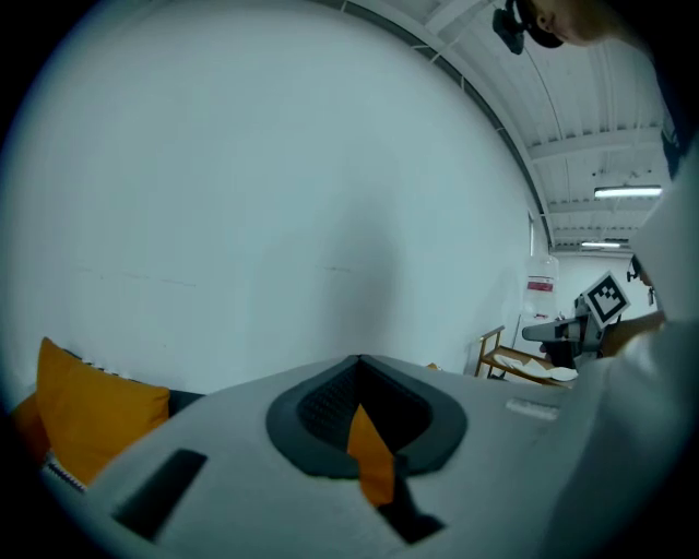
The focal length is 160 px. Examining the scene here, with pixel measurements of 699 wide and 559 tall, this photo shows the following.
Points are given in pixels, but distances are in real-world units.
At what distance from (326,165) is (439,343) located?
2.629ft

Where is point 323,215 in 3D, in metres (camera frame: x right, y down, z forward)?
(-0.079, -0.158, 0.416)

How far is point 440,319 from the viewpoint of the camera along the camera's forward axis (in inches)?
25.32

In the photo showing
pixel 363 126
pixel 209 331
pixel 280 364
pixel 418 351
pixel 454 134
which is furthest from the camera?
pixel 454 134

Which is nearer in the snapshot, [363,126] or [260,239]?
[260,239]

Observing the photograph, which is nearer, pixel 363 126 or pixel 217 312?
pixel 217 312

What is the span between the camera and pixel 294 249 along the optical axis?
0.390 metres

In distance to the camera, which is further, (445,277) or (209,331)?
(445,277)

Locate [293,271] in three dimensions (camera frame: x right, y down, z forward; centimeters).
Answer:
(-14.9, -1.1, 39.2)

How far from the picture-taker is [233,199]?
12.57 inches

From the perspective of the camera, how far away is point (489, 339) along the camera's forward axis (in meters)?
0.769

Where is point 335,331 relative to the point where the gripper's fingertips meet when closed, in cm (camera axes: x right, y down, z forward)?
(-5.8, 10.3, 33.5)

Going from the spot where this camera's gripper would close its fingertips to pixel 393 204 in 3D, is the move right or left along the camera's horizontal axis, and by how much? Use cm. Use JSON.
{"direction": "right", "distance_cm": 12.2}

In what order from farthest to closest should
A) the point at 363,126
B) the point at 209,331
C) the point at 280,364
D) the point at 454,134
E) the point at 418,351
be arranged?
the point at 454,134, the point at 418,351, the point at 363,126, the point at 280,364, the point at 209,331

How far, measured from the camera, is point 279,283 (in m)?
0.378

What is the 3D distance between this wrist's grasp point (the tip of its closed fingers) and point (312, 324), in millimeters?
337

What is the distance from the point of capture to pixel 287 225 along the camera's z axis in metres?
0.380

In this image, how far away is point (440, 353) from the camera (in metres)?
0.665

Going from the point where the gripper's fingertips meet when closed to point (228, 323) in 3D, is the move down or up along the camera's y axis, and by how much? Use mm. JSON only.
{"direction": "down", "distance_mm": 61}

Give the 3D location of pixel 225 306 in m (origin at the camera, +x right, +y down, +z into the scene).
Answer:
(-0.300, 0.072, 0.326)

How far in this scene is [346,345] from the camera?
46.1 cm

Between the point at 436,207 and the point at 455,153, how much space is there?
43.4cm

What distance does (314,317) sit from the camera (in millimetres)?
418

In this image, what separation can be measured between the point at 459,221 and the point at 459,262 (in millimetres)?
195

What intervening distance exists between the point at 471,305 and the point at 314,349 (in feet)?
2.633

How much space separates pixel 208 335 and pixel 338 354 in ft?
1.137
